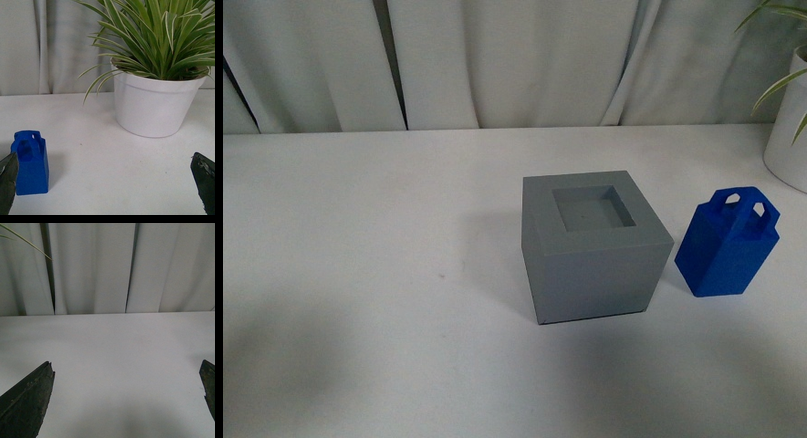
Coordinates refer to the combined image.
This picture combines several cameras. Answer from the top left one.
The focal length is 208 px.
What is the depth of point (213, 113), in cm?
50.8
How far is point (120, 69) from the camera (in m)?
0.369
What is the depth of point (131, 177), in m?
0.332
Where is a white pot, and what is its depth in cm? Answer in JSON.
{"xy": [153, 108], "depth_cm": 37.4}
